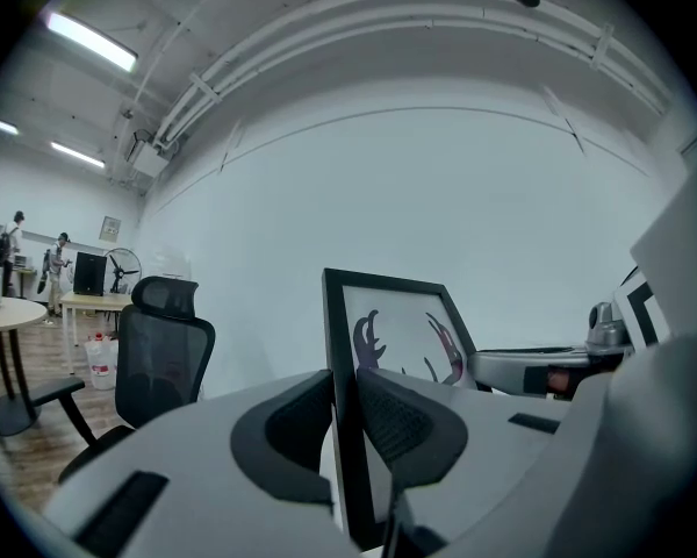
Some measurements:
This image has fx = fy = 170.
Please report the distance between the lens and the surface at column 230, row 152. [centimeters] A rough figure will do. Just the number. 115
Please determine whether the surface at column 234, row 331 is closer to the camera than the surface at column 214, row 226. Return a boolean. True
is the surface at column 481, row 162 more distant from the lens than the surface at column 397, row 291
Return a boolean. True
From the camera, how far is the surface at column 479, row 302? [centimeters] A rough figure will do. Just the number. 50
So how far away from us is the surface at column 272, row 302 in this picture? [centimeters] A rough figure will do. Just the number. 76
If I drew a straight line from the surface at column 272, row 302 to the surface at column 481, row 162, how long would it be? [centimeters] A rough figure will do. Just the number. 109
